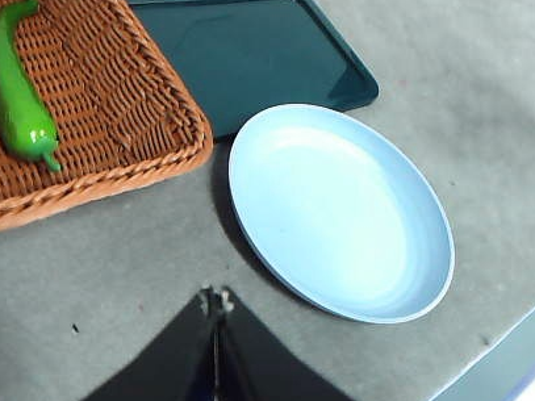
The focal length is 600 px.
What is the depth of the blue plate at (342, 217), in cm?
44.9
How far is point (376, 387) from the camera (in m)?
0.412
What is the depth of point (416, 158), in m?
0.581
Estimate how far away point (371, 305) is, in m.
0.442
